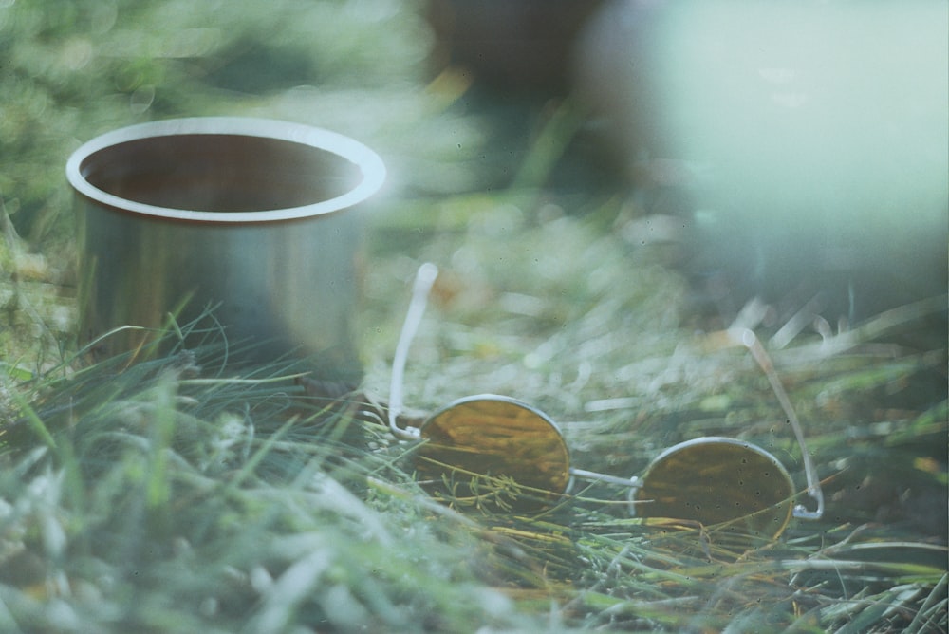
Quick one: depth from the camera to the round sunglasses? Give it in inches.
18.5
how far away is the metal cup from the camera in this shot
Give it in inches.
17.5
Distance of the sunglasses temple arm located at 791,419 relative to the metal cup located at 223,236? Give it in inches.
8.2
